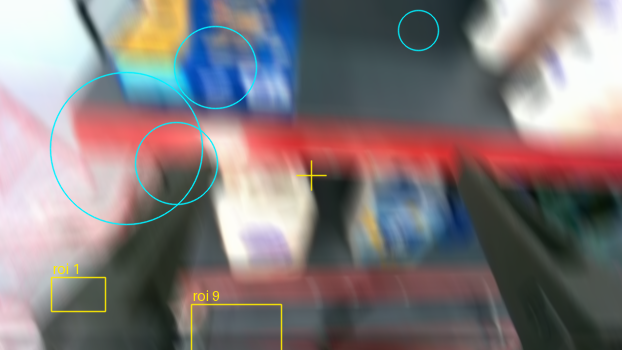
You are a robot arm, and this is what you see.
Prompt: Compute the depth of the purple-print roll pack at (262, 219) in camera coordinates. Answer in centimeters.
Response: 52.8 cm.

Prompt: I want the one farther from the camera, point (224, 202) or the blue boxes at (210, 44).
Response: Point (224, 202).

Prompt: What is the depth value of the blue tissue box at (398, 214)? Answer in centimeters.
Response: 55.8 cm.

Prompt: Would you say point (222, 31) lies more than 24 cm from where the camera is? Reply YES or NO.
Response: YES.

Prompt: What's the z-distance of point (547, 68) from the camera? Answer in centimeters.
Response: 31.3 cm.

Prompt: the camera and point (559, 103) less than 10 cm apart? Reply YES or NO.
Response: NO.

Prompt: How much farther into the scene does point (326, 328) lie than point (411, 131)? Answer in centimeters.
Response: 64.0 cm.

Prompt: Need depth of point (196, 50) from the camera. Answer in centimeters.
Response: 28.3 cm.

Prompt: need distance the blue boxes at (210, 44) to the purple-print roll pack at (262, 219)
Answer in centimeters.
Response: 30.5 cm.

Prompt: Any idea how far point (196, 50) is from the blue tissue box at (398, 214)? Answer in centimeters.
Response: 41.7 cm.

